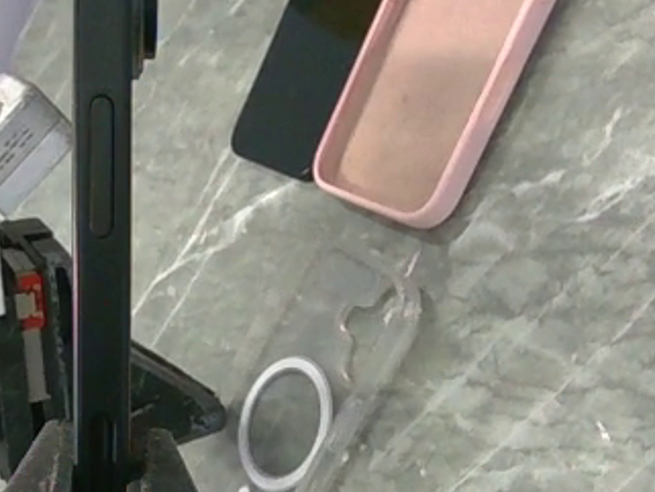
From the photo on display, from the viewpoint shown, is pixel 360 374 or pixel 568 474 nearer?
pixel 568 474

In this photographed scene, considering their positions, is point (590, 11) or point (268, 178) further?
point (268, 178)

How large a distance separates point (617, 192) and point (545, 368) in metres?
0.06

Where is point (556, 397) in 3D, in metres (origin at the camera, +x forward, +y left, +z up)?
(0.286, -0.068, -0.047)

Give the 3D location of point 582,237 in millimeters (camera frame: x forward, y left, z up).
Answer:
(299, -77, 2)

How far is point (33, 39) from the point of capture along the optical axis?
2.282ft

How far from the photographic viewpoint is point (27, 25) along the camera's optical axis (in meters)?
0.72

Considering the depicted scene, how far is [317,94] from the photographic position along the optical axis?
406mm

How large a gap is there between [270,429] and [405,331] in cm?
7.5

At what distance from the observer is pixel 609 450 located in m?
0.27

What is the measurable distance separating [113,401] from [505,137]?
24.4 centimetres

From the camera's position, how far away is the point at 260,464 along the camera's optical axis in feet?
1.20

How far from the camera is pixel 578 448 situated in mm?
275

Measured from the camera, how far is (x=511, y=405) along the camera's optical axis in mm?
295

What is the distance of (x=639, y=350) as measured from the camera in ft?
0.90

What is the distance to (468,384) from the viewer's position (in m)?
0.31

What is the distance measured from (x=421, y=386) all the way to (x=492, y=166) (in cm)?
8.1

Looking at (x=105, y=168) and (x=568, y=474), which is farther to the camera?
(x=568, y=474)

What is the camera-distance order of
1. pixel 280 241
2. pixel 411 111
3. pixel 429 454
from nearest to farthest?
pixel 429 454, pixel 411 111, pixel 280 241

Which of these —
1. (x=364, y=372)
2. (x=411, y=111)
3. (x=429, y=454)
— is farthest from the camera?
(x=411, y=111)

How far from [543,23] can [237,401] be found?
0.19 metres

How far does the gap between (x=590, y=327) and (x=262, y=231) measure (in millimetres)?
169

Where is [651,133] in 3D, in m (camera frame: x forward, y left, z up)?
(0.294, -0.095, 0.033)
